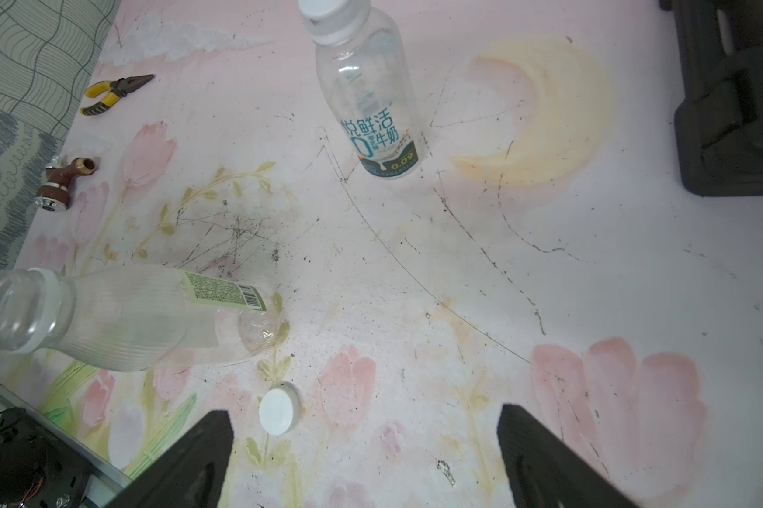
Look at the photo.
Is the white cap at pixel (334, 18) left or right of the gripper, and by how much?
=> From here, 1.7 centimetres to the left.
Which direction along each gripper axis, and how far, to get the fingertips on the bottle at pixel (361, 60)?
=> It's 0.2 centimetres to the left, 10.8 centimetres up and 15.9 centimetres forward.
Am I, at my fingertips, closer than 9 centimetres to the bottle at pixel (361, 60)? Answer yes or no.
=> no
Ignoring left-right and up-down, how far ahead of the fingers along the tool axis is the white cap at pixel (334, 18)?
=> Around 14.1 centimetres to go.
